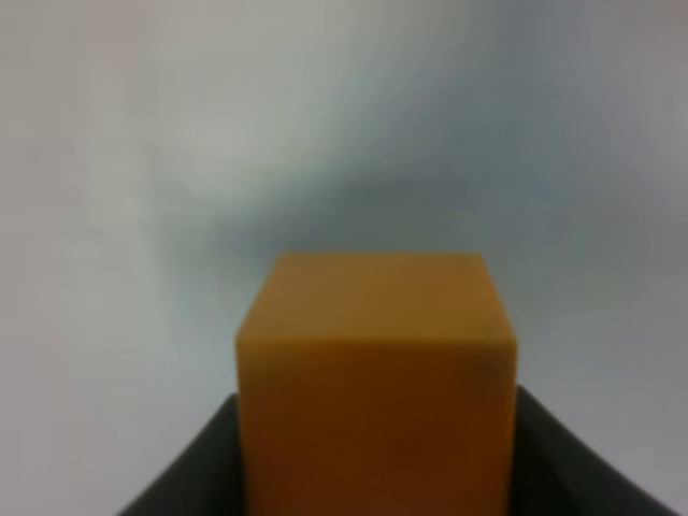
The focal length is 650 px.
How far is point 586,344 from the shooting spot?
0.189 metres

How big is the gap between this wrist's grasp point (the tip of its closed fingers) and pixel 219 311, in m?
0.081

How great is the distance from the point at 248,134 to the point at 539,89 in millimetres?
78

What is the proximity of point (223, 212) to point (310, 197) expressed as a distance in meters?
0.025

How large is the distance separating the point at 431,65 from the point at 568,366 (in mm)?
94

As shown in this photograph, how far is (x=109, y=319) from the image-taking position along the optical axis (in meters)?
0.190

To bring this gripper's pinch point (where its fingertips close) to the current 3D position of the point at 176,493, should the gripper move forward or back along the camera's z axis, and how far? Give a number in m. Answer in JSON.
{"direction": "back", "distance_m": 0.024}

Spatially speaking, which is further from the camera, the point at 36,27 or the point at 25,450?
the point at 25,450

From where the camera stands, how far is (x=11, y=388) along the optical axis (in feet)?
0.644

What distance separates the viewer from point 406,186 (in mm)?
180

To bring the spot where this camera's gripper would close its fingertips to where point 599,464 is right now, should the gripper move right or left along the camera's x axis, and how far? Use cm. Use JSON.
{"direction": "right", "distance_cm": 3.3}

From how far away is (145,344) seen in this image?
0.630 feet

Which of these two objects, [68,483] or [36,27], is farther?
[68,483]

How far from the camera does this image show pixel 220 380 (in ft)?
0.636

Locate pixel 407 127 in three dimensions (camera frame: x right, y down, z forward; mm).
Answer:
(17, -35, 176)

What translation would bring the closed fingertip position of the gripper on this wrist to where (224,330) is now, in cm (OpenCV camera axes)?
(-3.8, -0.9, 7.0)

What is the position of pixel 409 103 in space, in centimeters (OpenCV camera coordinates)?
(1.7, -4.1, 17.5)

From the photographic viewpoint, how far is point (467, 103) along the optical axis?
0.174 meters

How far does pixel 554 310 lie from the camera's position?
7.36 inches

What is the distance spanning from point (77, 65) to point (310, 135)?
6.4 centimetres

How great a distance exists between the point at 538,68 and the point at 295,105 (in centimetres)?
6.4

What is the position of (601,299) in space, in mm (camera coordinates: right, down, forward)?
(72, 11, 186)

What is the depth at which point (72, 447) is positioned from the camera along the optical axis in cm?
20.0

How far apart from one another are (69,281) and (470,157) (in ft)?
0.387
